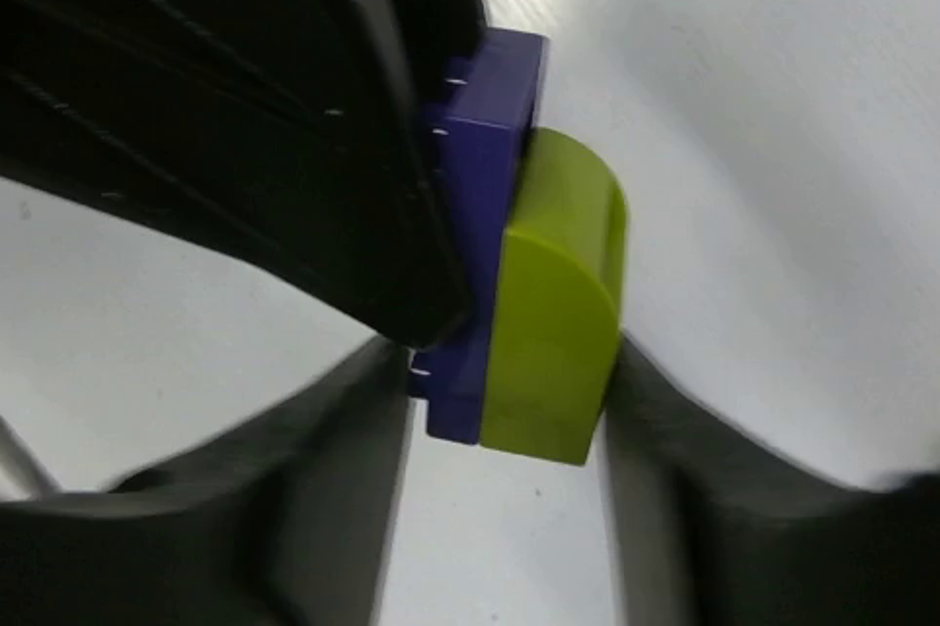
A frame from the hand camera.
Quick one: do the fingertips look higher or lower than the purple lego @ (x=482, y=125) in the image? lower
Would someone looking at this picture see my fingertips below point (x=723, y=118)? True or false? true
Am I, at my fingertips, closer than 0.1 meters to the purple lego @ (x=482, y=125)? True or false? true
